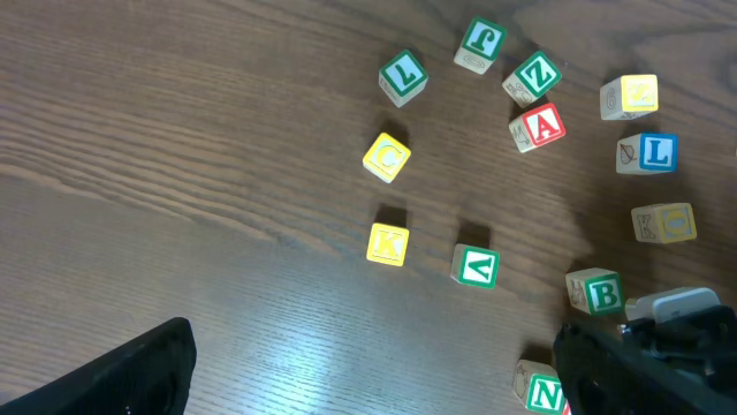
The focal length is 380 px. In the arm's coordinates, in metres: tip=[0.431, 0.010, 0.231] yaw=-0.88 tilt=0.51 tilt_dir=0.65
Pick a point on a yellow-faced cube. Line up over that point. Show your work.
Yellow-faced cube: pixel (389, 236)
Where the gripper would land: (363, 260)
Gap right in the image: about 0.021 m
Gap up in the image: about 0.020 m
Image right, in the arm's axes = (cos(yaw), sin(yaw)) = (cos(-0.88), sin(-0.88)) = (0.637, -0.771)
Image up, in the arm's axes = (-sin(yaw), cos(yaw)) = (0.771, 0.637)
Move = gap right * image right + gap up * image up = 0.021 * (0.637, -0.771) + 0.020 * (0.771, 0.637) = (0.029, -0.003) m
Goal = tip + move = (0.431, 0.010) + (0.029, -0.003) = (0.460, 0.007) m
Length of the move = sqrt(0.029^2 + (-0.003)^2) = 0.029 m
Lined up before moving (within 0.02 m)? 0.029 >= 0.02, so no
